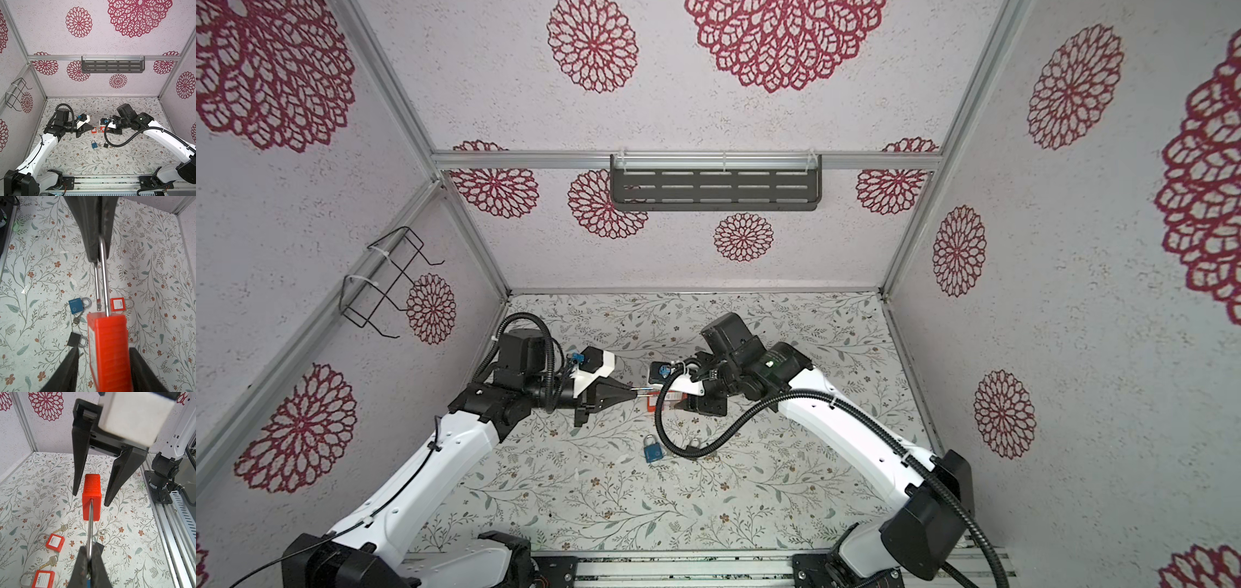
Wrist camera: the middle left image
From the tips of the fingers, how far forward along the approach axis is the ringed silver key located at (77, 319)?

0.188 meters

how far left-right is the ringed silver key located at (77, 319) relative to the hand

0.073 meters left

